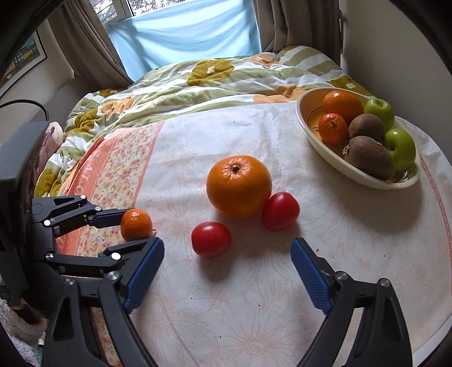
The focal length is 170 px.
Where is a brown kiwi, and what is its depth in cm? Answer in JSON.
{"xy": [364, 153], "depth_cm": 11.9}
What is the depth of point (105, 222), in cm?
14.5
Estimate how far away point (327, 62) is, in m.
0.615
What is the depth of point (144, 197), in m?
0.197
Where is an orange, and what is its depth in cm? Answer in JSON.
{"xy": [239, 181], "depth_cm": 13.2}
